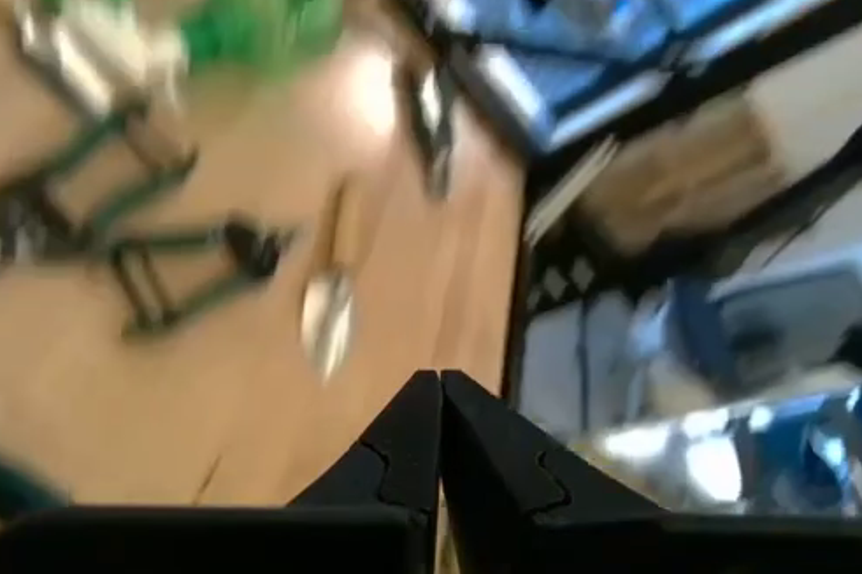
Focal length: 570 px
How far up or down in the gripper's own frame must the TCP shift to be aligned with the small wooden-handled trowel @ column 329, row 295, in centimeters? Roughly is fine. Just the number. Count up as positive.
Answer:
-8
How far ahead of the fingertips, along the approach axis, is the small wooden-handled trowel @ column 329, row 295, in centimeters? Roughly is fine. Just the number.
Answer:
28
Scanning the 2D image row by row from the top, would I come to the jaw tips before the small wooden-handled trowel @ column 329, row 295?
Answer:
no
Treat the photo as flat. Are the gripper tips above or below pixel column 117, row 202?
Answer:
below
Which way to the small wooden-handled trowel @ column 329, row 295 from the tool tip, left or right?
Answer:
left
